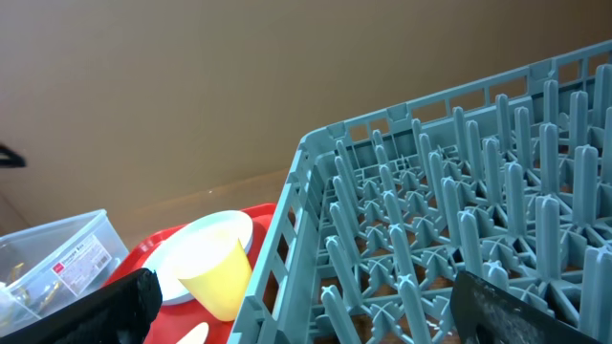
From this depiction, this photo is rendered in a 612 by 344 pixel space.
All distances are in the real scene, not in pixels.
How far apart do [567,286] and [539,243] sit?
0.036 meters

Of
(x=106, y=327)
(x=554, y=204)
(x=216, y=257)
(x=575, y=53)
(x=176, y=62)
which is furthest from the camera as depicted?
(x=176, y=62)

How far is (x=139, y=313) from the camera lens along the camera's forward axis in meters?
0.084

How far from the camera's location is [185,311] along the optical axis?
37.6 centimetres

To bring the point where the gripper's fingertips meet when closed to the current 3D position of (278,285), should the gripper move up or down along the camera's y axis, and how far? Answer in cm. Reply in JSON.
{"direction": "down", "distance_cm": 7.1}

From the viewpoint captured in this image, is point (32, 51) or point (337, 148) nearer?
point (337, 148)

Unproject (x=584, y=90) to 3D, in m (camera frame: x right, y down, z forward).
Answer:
(0.368, -0.106, 0.402)

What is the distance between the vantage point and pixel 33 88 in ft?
2.177

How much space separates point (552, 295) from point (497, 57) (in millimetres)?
428

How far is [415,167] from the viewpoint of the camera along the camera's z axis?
443 millimetres

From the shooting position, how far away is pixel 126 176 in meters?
0.739

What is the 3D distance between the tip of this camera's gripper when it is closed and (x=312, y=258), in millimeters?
265

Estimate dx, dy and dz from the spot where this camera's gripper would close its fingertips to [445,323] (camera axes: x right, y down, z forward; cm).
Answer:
(11.1, 8.4, 14.5)

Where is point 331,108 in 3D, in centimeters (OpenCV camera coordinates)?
(5.5, -12.1, 59.9)

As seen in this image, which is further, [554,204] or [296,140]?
[296,140]

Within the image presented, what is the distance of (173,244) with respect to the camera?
49.9 centimetres

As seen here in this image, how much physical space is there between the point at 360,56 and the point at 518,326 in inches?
21.32

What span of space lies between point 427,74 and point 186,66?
451 millimetres

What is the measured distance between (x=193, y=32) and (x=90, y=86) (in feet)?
0.878

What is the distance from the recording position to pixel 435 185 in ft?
1.122

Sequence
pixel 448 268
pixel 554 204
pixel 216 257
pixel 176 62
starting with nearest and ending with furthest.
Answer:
pixel 554 204 → pixel 448 268 → pixel 216 257 → pixel 176 62

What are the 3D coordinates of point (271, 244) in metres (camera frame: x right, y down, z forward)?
(-0.028, 0.064, 0.273)

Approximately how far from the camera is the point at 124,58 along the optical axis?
60.8 centimetres

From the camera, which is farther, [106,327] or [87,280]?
[87,280]

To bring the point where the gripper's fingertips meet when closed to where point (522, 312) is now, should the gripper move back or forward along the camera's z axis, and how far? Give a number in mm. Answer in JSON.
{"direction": "back", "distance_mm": 29}

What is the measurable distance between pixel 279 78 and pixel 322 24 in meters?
0.123

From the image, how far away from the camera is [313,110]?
1.986ft
